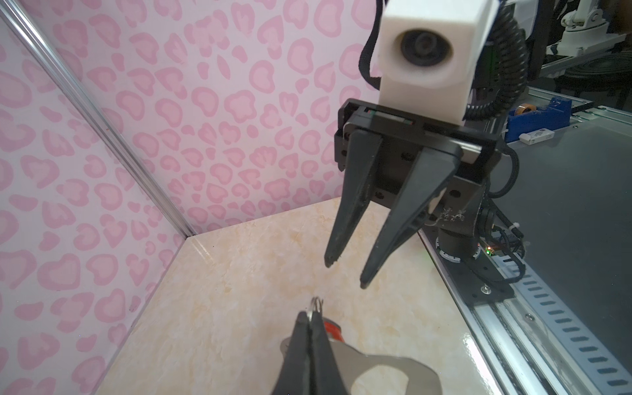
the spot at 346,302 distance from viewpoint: 42.1 cm.
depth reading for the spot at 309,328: 8.1 cm.
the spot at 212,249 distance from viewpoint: 68.3 cm.
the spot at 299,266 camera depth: 52.4 cm.
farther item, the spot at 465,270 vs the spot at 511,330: The spot at 465,270.
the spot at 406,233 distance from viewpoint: 14.7 cm.
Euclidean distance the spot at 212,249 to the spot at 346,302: 45.3 cm.
